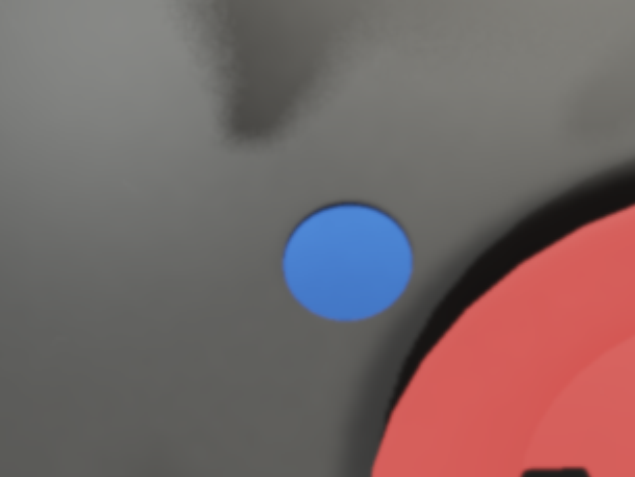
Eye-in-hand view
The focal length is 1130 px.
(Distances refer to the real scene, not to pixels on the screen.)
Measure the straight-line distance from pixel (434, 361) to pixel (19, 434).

91 mm

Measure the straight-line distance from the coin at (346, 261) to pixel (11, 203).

68 mm

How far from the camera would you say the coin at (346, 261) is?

228 mm

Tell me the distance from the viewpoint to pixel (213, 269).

230 mm

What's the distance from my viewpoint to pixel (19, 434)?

245 mm

